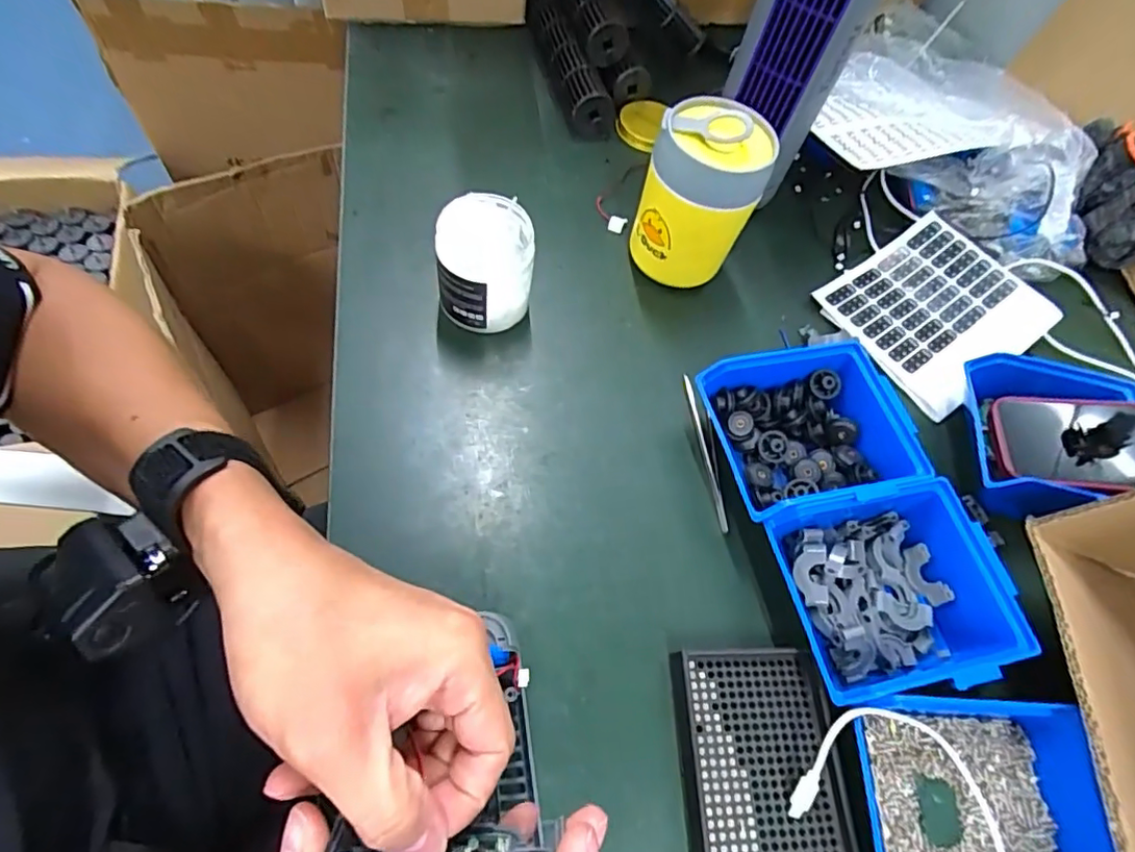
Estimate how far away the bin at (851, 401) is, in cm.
43.1
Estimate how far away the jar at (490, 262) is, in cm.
46.3
